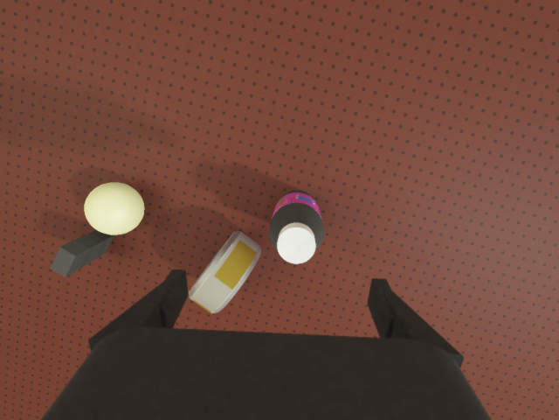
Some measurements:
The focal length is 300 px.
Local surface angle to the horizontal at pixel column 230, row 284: 18°
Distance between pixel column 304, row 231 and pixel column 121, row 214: 19.3 centimetres
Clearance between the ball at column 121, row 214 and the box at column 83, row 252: 1.8 centimetres
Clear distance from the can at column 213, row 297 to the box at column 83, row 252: 11.6 centimetres
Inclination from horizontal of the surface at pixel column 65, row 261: 0°
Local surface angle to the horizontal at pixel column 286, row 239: 0°
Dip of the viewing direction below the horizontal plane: 76°
